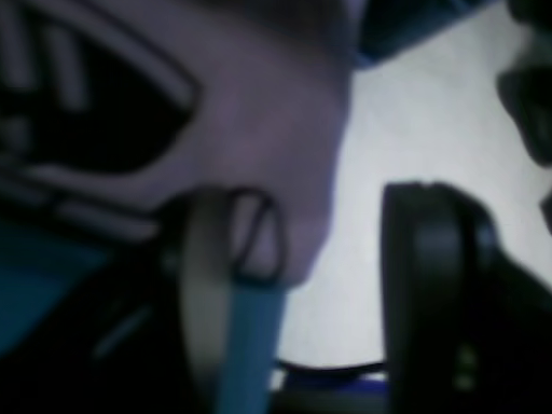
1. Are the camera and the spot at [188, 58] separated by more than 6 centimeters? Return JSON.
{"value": true}
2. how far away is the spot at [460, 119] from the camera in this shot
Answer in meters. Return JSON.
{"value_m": 1.494}
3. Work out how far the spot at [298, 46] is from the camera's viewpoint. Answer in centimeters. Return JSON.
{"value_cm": 16.8}
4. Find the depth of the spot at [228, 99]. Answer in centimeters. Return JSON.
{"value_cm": 15.4}
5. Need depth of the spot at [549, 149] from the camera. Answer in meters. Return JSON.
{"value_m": 1.697}
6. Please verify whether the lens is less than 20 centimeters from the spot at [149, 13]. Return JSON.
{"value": true}
